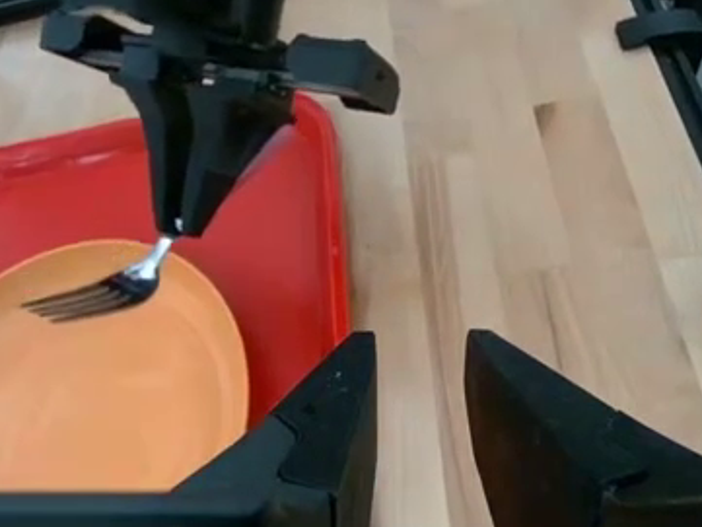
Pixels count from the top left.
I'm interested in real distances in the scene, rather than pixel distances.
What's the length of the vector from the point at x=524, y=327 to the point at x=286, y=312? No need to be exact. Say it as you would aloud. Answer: Fifteen centimetres
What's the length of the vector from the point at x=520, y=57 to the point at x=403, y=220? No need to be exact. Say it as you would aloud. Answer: Sixteen centimetres
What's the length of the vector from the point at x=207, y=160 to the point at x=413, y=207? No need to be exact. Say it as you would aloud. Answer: Seventeen centimetres
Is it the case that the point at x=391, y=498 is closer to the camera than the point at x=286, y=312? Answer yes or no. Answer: Yes
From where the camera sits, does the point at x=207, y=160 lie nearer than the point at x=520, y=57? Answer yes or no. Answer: Yes
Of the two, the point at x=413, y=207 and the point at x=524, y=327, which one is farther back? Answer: The point at x=413, y=207
